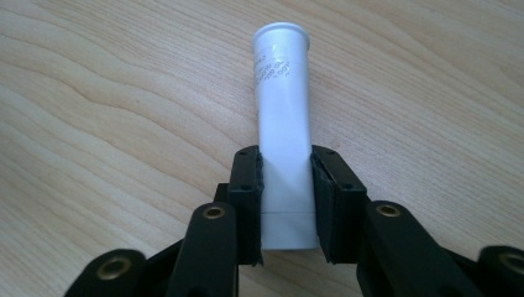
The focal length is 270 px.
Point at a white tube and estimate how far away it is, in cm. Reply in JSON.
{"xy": [281, 40], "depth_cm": 8.9}
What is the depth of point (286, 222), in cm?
7.6
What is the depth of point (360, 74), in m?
0.141
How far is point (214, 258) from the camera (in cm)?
5.3
